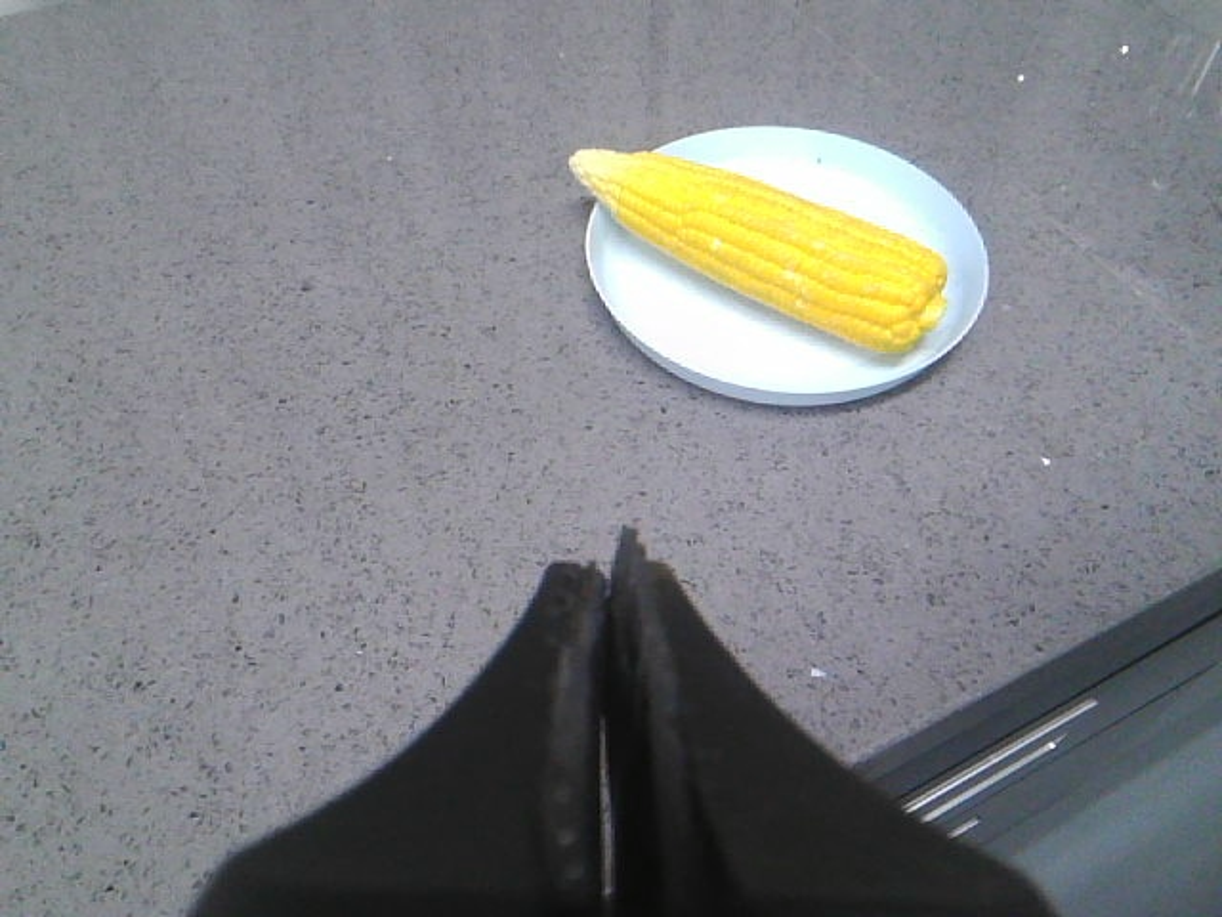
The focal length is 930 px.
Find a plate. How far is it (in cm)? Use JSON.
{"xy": [722, 342], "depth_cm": 41.4}
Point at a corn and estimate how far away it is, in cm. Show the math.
Location: (837, 272)
Endpoints: (571, 166), (940, 314)
Apparent size = sqrt((940 - 571)**2 + (314 - 166)**2) = 398 px
Real size ~ 18.1 cm
Depth = focal length * real size / apparent size = 930 * 18.1 / 398 = 42.3 cm
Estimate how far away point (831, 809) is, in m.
0.07
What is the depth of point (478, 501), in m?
0.37
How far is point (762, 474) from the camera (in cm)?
37.4
